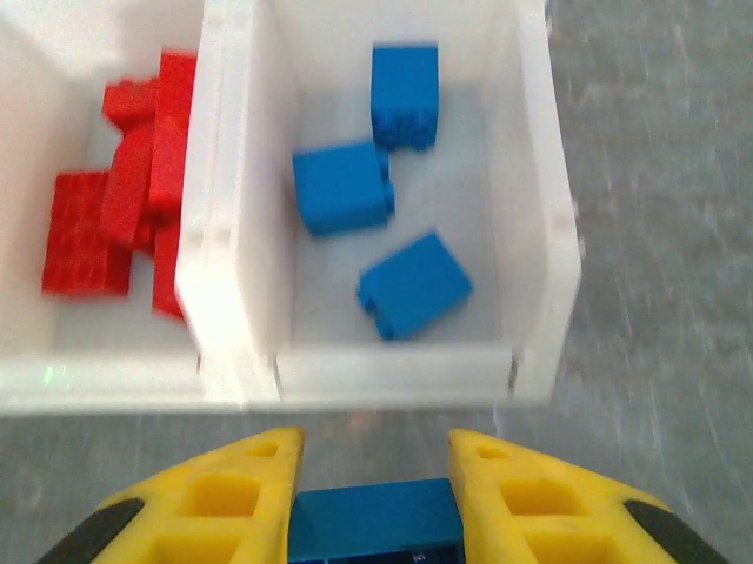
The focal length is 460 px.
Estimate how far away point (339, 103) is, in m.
0.251
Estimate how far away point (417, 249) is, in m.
0.194
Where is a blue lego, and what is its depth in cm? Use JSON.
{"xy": [419, 282], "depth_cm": 19.0}
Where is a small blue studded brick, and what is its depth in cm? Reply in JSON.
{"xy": [344, 188], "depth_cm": 20.3}
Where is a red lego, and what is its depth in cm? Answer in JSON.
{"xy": [85, 267], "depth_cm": 21.5}
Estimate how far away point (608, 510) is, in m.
0.061
